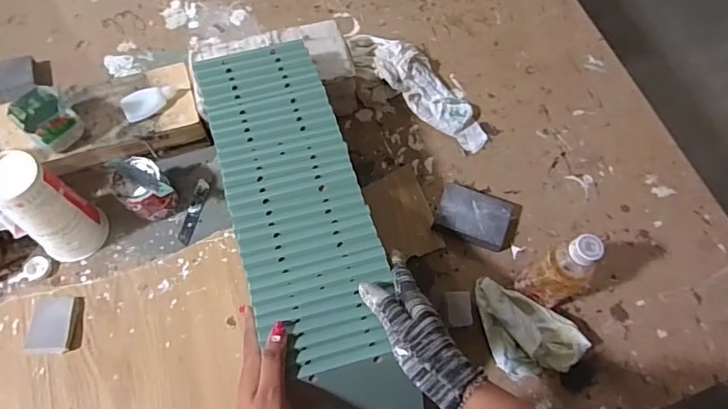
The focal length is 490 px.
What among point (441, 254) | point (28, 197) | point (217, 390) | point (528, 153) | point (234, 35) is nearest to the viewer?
point (28, 197)

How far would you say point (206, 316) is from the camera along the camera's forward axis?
2.132 ft

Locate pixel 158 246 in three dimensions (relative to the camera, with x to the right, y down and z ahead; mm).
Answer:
(-289, 59, 696)

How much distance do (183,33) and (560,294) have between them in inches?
28.53

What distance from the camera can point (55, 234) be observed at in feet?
2.05

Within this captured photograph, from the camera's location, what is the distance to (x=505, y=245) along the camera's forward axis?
0.70 meters

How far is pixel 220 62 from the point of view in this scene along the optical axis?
25.22 inches

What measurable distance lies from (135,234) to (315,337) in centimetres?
36.5

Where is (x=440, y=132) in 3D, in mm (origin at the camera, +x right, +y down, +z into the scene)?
(120, -113, 775)

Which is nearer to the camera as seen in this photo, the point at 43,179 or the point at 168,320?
the point at 43,179

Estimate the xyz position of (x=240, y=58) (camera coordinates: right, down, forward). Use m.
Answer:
(-0.161, -0.191, 0.644)

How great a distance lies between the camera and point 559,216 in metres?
0.73

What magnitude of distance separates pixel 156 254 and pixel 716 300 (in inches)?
30.67

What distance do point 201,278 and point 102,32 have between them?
481 mm

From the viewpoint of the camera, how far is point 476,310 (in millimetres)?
656

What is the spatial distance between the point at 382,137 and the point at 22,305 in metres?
0.55

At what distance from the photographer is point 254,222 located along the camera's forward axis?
0.54 m

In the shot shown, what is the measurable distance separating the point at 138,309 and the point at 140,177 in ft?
0.57

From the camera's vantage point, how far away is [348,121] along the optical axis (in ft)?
2.60

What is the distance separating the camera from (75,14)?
85.1 centimetres

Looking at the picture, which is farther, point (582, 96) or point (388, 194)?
point (582, 96)

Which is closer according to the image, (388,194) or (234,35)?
(388,194)

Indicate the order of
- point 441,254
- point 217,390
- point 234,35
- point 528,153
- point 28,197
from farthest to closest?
1. point 234,35
2. point 528,153
3. point 441,254
4. point 217,390
5. point 28,197
